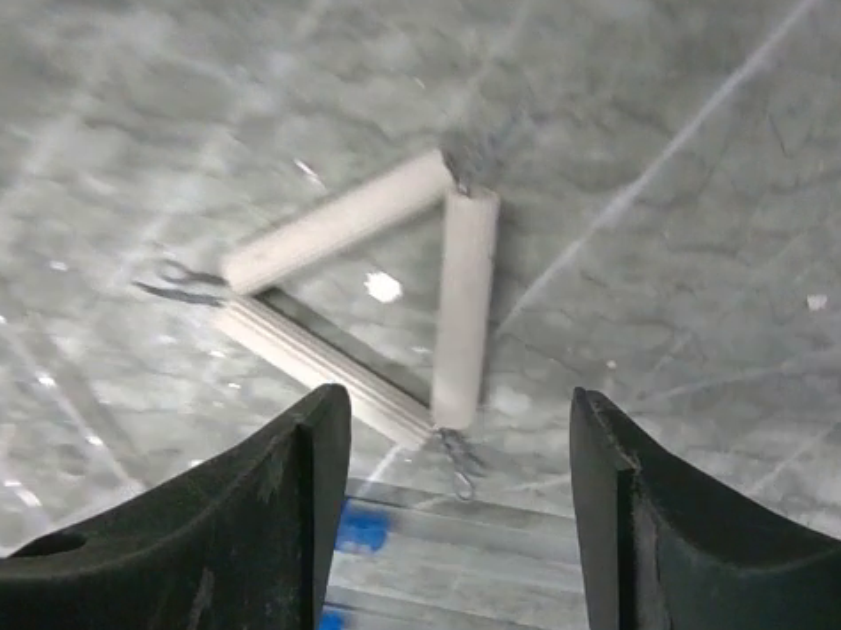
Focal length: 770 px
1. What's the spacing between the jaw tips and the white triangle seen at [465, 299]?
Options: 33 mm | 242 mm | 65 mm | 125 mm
33 mm
